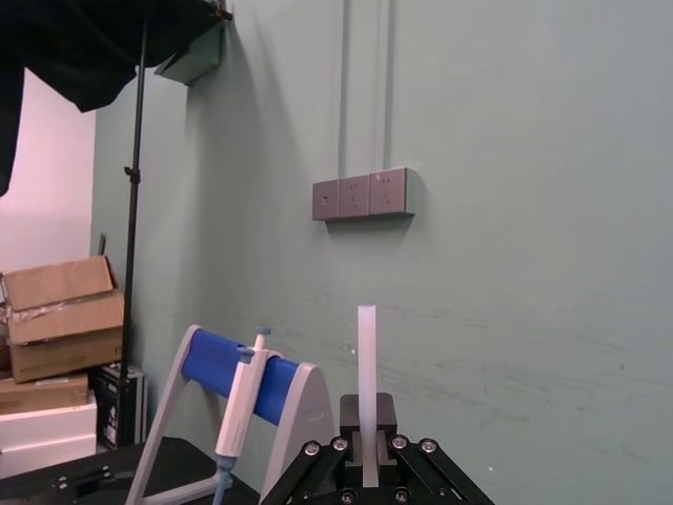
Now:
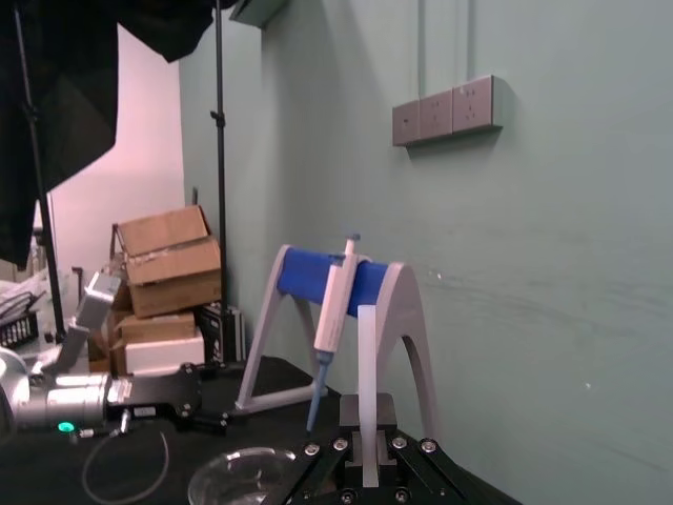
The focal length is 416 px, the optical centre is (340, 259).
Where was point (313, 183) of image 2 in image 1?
[232, 246]
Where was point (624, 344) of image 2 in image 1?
[520, 430]
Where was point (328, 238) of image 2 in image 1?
[244, 306]
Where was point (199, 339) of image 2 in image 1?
[91, 406]
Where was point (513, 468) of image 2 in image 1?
out of view
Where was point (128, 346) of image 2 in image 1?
[1, 418]
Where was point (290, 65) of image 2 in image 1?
[215, 127]
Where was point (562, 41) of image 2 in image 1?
[465, 146]
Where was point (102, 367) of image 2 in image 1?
out of view
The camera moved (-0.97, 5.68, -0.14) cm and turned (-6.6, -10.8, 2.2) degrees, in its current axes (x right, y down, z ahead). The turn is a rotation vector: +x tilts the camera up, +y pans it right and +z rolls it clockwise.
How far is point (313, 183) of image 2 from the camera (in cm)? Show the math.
Same point in image 1: (232, 246)
Lens distortion: small
Corrected for the turn = (232, 246) rotated by (6.6, 10.8, -2.2) degrees = (311, 201)
Parallax in y = 201 − 183 = 18 px
Pixels from centre = 201 − 259 = -58 px
Depth = (focal length × move down − pixels from centre × move ahead) / parallax = (416 × 5.68 − (-58) × (-0.14)) / 18 = (2362.88 − 8.12) / 18 = 2354.76 / 18 = 130.8 cm
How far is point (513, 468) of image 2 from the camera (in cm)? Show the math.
Same point in image 1: out of view, so can't triangulate
Estimated depth ≈ 77.1 cm
